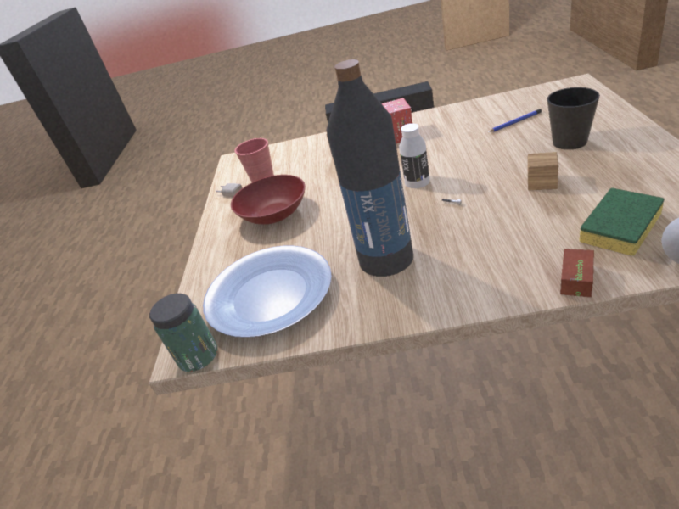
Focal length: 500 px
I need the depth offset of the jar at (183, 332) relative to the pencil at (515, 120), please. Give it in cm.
Approx. -41cm.
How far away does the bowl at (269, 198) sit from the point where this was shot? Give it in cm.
Approx. 102cm.
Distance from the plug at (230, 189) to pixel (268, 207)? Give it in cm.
Approx. 12cm.
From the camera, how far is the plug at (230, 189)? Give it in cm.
Approx. 107cm.
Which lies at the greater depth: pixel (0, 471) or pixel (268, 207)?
Pixel (0, 471).
